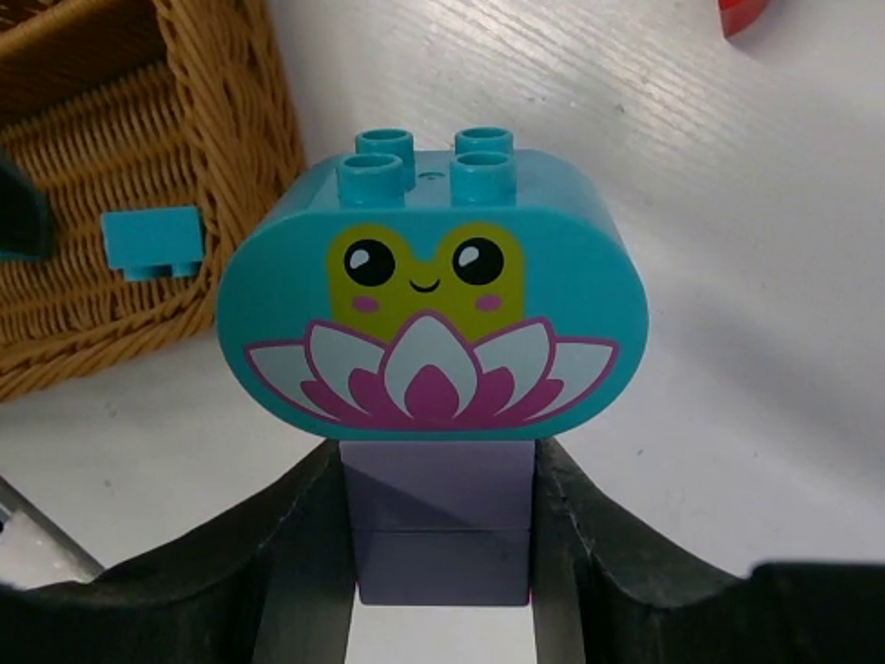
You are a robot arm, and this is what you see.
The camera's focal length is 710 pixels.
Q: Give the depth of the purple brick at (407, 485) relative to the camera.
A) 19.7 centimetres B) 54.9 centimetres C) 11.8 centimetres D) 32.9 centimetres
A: C
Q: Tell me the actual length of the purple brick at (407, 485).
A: 3.1 centimetres.
